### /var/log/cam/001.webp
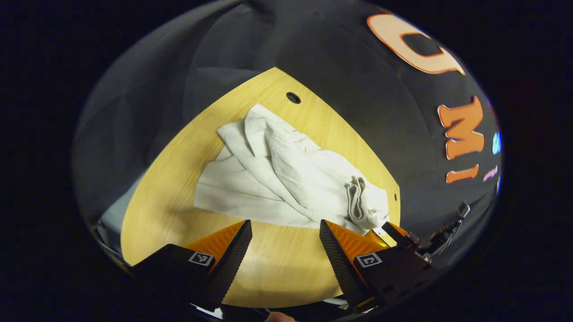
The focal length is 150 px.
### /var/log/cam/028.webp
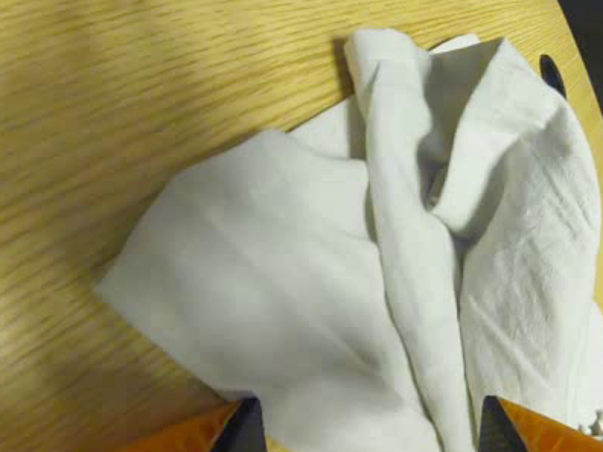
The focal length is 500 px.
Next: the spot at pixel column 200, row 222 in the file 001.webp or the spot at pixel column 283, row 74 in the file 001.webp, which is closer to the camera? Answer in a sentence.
Between the spot at pixel column 200, row 222 in the file 001.webp and the spot at pixel column 283, row 74 in the file 001.webp, the one more in the foreground is the spot at pixel column 200, row 222 in the file 001.webp.
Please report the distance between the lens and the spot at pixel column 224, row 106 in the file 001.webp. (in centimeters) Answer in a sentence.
The spot at pixel column 224, row 106 in the file 001.webp appears at a camera distance of 25.7cm.
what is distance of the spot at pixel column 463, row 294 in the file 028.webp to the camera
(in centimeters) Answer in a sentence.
The distance between the lens and the spot at pixel column 463, row 294 in the file 028.webp is 18.1cm.
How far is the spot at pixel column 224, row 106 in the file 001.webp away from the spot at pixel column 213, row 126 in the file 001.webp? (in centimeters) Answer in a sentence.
The actual distance between the spot at pixel column 224, row 106 in the file 001.webp and the spot at pixel column 213, row 126 in the file 001.webp is close to 6.4cm.
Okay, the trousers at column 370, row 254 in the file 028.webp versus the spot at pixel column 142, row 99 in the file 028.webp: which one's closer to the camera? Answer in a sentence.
Of the trousers at column 370, row 254 in the file 028.webp and the spot at pixel column 142, row 99 in the file 028.webp, the lower depth value goes to the spot at pixel column 142, row 99 in the file 028.webp.
